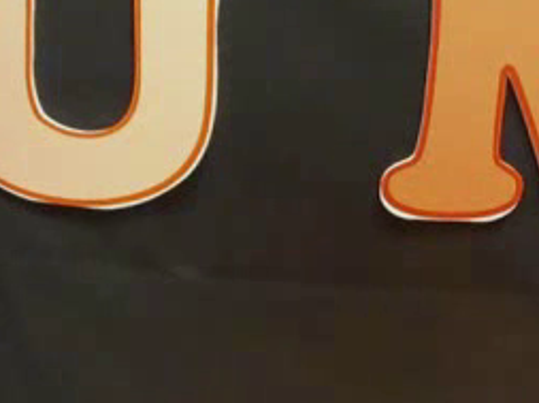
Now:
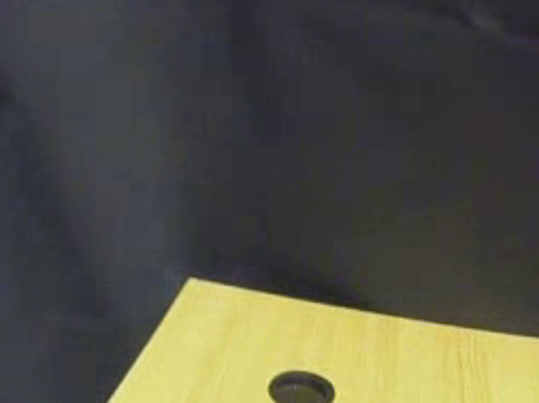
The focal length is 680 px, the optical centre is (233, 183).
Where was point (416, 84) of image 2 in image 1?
[132, 323]
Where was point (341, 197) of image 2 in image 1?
out of view
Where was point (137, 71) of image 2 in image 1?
out of view
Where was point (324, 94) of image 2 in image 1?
[59, 336]
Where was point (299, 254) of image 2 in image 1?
out of view
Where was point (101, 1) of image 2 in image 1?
out of view
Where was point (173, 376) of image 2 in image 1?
out of view
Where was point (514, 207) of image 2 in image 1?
out of view
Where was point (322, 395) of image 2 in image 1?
out of view
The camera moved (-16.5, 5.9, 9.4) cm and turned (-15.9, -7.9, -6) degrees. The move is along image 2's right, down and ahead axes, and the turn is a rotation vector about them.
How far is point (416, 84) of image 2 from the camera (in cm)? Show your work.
Match in image 1: (132, 323)
Lens distortion: too large to triangulate
Depth by eye ≈ 54.7 cm
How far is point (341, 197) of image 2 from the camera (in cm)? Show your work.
Match in image 1: out of view, so can't triangulate
Depth by eye ≈ 61.0 cm
